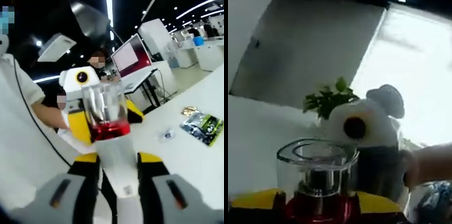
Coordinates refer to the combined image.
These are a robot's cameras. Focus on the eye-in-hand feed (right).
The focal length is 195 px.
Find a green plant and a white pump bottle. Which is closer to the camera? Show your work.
Green plant: at (327, 99), depth ≈ 114.4 cm
White pump bottle: at (315, 172), depth ≈ 8.7 cm
Depths: 8.7 < 114.4
Closer: white pump bottle
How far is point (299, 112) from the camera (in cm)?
167.4
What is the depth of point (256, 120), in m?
0.952
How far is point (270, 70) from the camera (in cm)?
326.4
